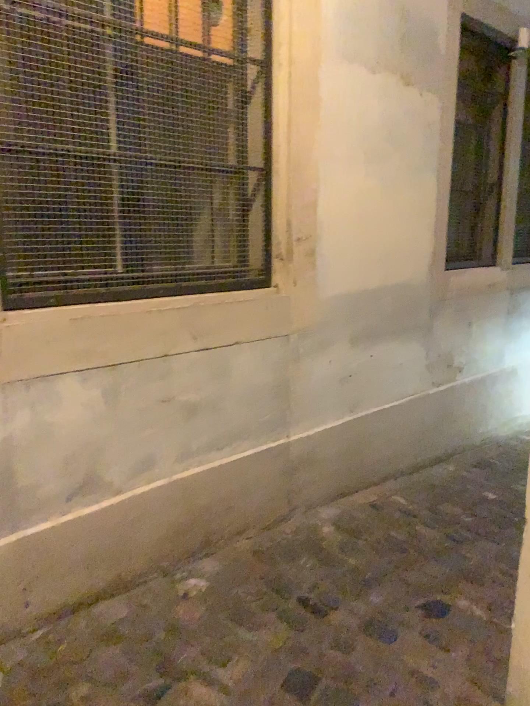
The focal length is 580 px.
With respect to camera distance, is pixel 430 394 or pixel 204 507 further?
pixel 430 394

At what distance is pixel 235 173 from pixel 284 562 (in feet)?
4.73

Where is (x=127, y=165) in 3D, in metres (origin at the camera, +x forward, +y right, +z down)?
(1.87, -0.44, -0.58)

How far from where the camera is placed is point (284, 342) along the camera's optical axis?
2318mm

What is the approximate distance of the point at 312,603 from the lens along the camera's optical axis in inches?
74.5

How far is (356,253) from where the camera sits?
256cm

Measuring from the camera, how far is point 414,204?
2.84 meters

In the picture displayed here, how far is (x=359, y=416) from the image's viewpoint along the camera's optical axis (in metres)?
2.74

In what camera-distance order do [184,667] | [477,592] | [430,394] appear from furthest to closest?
[430,394] → [477,592] → [184,667]

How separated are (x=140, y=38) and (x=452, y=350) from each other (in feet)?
7.50

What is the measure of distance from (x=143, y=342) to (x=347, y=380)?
1.11 metres

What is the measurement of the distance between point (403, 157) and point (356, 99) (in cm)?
43

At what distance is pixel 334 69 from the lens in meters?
2.29

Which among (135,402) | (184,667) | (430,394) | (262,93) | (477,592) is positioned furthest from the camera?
(430,394)

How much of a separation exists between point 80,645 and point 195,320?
3.40 feet

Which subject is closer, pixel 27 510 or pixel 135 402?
pixel 27 510

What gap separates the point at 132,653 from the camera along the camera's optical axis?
5.41ft

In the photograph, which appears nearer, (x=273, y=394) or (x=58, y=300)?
(x=58, y=300)

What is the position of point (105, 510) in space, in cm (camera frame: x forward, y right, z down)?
(183, -50, 52)

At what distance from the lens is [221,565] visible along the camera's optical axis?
6.83 feet

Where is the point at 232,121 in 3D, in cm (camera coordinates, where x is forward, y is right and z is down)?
(211, -12, -81)

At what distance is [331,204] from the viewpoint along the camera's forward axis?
2396 mm

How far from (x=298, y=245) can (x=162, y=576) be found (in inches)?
51.6
